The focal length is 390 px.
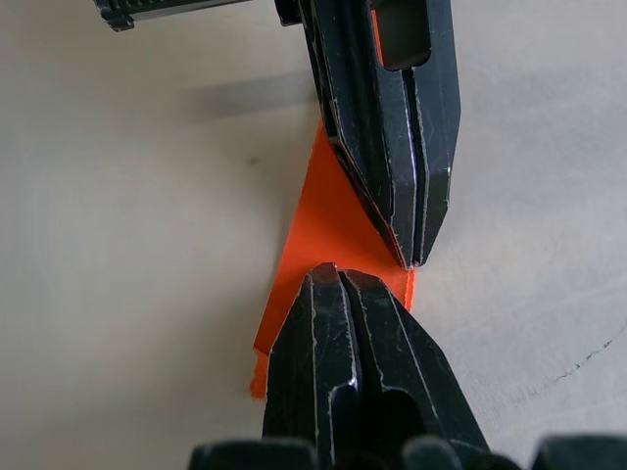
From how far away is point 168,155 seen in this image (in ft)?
0.38

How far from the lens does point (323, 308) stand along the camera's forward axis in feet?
0.24

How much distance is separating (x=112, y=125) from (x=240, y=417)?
0.09 meters

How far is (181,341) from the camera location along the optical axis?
0.10 meters

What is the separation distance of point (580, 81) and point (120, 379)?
17.3 cm

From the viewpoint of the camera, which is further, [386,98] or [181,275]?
[181,275]

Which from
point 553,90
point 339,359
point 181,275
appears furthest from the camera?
point 553,90

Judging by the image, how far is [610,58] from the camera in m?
0.14

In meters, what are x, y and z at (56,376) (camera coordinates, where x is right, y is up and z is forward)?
(-0.062, -0.035, 0.092)

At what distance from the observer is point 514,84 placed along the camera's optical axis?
0.436 feet

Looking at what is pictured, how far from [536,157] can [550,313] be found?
51 millimetres

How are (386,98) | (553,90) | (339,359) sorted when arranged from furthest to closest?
(553,90)
(386,98)
(339,359)

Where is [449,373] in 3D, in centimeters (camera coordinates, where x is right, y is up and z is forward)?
(2.3, -2.3, 6.3)

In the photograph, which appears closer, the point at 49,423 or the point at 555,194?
the point at 49,423

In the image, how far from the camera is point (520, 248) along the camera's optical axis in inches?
4.37

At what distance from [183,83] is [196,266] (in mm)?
62

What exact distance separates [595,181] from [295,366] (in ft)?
0.38

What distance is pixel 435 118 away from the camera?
0.09 m

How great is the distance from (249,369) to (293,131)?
0.07 m

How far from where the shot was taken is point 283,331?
0.07 metres

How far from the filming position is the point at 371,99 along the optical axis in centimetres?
8.4

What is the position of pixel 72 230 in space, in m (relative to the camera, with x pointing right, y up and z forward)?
(-0.067, 0.000, 0.106)
